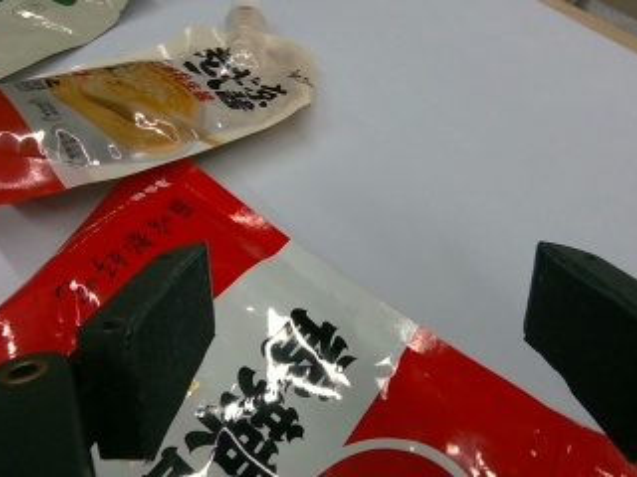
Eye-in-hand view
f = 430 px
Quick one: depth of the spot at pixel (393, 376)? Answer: Approximately 14.1 cm.
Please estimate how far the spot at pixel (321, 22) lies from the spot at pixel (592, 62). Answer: Approximately 19.5 cm.
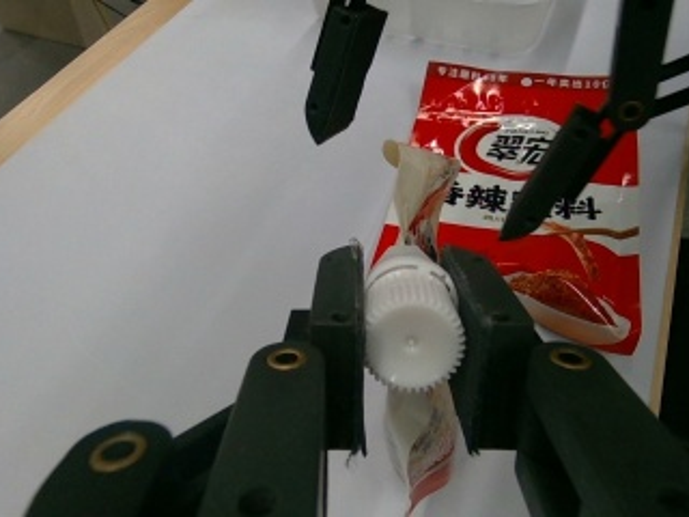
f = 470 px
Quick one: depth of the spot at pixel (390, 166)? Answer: Approximately 34.6 cm.
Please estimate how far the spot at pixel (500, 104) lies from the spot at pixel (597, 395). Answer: Approximately 33.4 cm.
